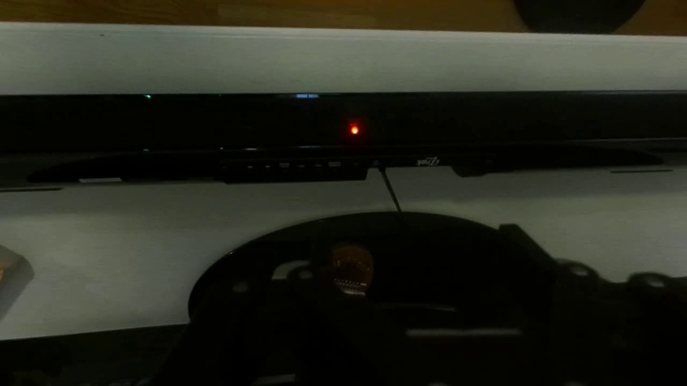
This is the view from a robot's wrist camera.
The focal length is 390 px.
Compute the depth of the spot at [660, 203] in camera coordinates.
Options: 18.1 in | 10.6 in
=> 18.1 in
Compute the depth of the spot at [282, 214] in camera coordinates.
Options: 33.5 in | 138.7 in | 16.5 in | 68.2 in
=> 16.5 in
Compute the depth of the spot at [73, 52] in camera coordinates.
Options: 25.3 in | 13.2 in
=> 13.2 in
Compute the depth of the spot at [254, 160] in camera coordinates.
Options: 11.8 in | 8.3 in | 17.0 in | 5.7 in
=> 11.8 in
Compute the depth of the spot at [38, 248] in camera coordinates.
Options: 16.1 in | 9.3 in
=> 16.1 in
Compute the depth of the spot at [299, 21] in camera coordinates.
Options: 5.5 in | 10.4 in | 36.9 in | 19.6 in
=> 36.9 in
Is the spot at [601, 58] less than 8.2 in from the camera?
Options: Yes | No
=> No
need distance the spot at [38, 248] to the spot at [254, 160]
Options: 11.1 in | 5.1 in | 24.3 in | 53.0 in
=> 11.1 in
